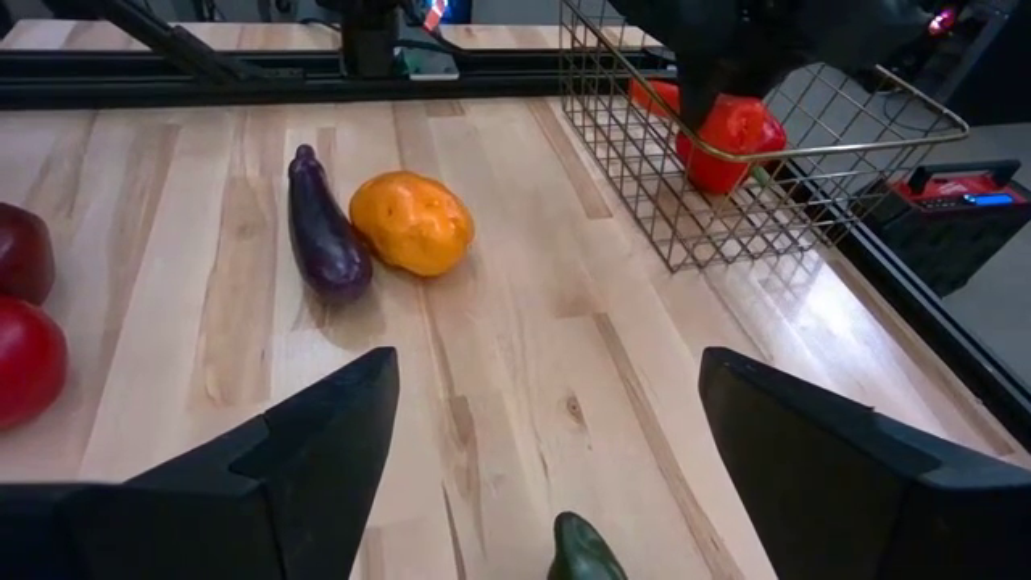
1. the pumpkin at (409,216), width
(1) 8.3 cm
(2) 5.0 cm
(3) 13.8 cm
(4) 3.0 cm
1
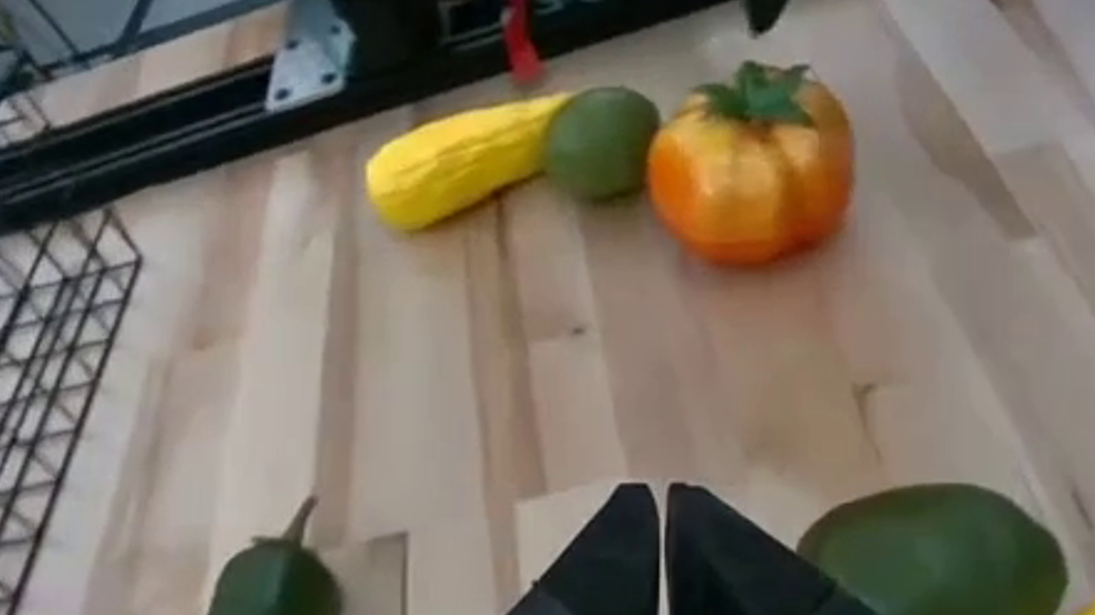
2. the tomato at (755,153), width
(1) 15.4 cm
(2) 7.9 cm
2
